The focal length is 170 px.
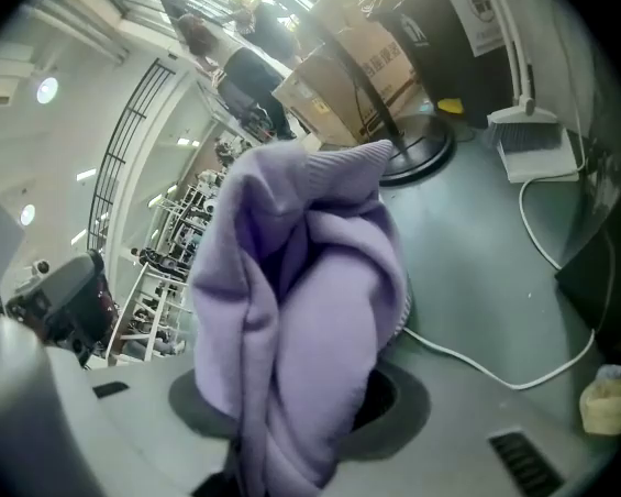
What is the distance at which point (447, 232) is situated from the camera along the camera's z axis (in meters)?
0.36

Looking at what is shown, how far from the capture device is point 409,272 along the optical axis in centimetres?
38.9

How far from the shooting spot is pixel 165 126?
105.83 inches

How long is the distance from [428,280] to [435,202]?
22.6cm

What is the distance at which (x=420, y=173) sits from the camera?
0.46m

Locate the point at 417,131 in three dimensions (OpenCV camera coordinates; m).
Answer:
(0.398, -0.431, 0.487)

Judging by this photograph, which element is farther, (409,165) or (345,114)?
(345,114)

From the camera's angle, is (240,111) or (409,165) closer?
(409,165)

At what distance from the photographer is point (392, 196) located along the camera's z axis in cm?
51.9

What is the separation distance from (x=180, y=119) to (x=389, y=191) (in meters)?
5.71

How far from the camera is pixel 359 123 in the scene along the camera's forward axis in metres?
0.66

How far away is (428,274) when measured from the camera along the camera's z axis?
355 millimetres

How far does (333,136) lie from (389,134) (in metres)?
0.38

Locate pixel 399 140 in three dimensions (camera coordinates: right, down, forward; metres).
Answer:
(0.336, -0.403, 0.523)

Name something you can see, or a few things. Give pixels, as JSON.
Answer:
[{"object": "white cable", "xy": [502, 384]}, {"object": "lilac garment", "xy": [299, 298]}]

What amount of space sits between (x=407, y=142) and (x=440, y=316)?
56.3 centimetres

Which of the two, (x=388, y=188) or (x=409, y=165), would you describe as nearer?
(x=409, y=165)

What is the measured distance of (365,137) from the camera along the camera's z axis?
71.1 cm
